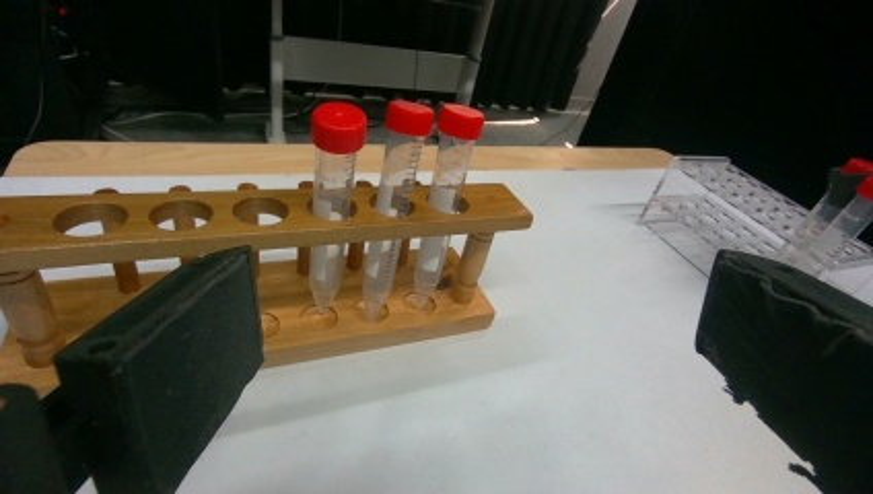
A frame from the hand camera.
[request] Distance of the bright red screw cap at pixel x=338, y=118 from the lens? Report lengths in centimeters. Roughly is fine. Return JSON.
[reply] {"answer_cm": 17}
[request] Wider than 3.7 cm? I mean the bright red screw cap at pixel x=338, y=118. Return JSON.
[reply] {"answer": false}
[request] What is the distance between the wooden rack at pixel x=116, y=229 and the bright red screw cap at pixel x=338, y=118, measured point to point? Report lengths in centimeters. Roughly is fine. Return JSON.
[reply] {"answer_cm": 9}
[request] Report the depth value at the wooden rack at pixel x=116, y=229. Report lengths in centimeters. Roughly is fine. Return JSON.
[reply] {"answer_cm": 16}
